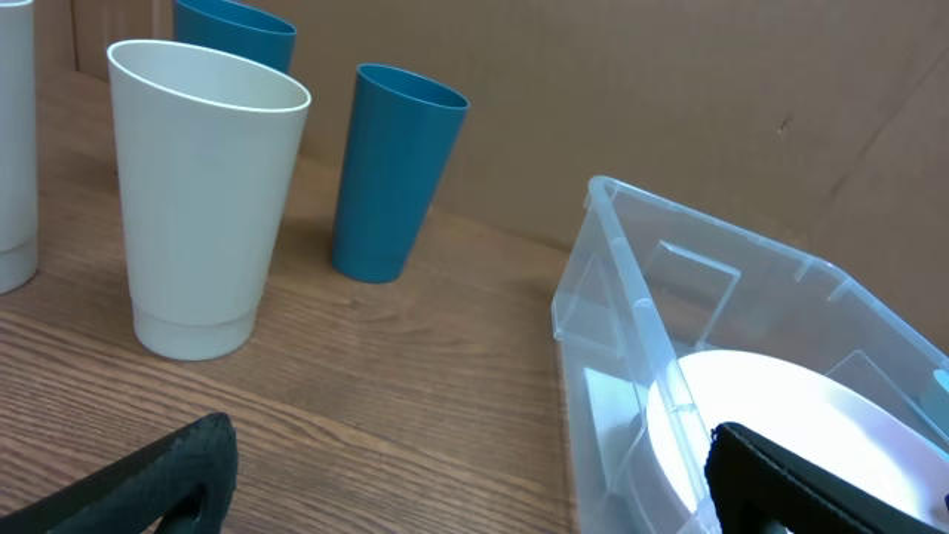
<question>Would someone who claims the container at (684, 287) lies right of the image centre be mistaken?</question>
<answer>No</answer>
<question>As the wrist camera sees it, which direction, left or right, takes the gripper away from contact with the blue cup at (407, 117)?</question>
<answer>Right</answer>
<question>Which way should the container at (684, 287) slide to get closer to the centre of the photo, right or left?</question>
<answer>Left</answer>
